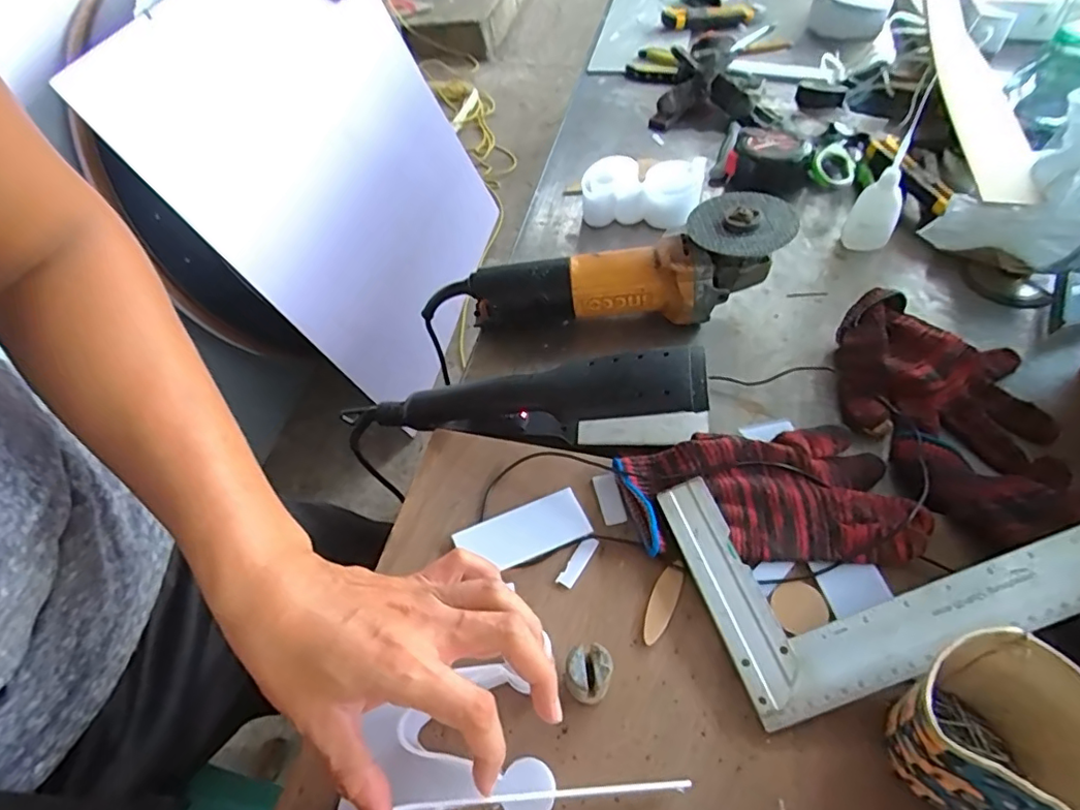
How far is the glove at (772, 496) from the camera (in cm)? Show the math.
Opposite edges: (626, 513), (927, 508)
Actual span ≈ 21.0 cm
Span in pixels = √((927 − 626)² + (513 − 508)²) = 301 px
Focal length ≈ 580 px
Distance from the camera = focal length × actual span ÷ span in pixels = 580 × 21.0 ÷ 301 = 40.5 cm
